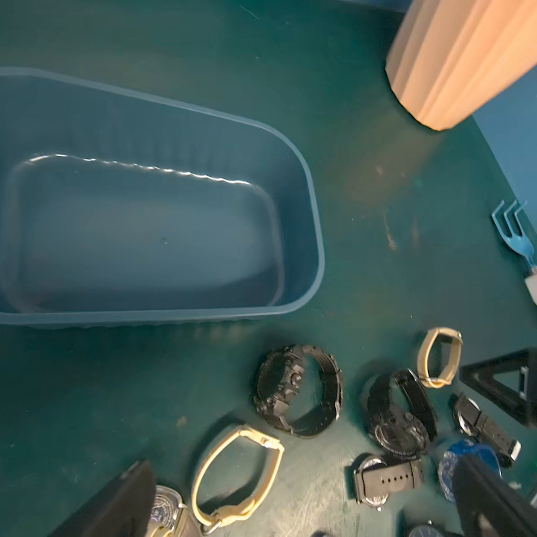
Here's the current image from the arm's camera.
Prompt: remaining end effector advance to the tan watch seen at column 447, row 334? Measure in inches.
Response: Approximately 9.0 inches.

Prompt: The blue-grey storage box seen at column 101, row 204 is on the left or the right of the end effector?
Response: Left.

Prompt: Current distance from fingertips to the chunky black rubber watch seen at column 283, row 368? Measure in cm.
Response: Approximately 14.3 centimeters.

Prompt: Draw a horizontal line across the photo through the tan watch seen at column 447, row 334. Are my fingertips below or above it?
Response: Below.

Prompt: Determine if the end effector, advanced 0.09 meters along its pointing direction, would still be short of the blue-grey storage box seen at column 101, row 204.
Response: Yes.

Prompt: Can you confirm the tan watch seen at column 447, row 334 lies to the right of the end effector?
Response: Yes.

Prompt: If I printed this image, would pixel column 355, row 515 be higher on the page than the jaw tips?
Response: No.

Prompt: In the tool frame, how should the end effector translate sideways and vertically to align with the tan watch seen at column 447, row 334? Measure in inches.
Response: 6.7 inches right; 4.8 inches down.

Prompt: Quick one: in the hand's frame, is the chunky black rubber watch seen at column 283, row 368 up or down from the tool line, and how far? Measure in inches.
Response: 2.9 inches down.

